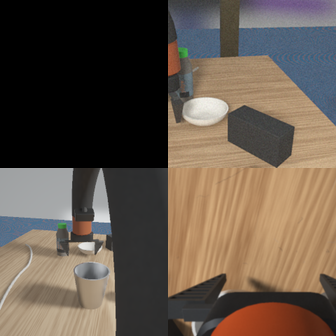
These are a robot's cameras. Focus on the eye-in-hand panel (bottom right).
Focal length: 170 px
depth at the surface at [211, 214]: 162 millimeters
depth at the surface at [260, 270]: 176 millimeters
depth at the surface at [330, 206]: 143 millimeters
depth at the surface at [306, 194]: 143 millimeters
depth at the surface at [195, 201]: 159 millimeters
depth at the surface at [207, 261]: 180 millimeters
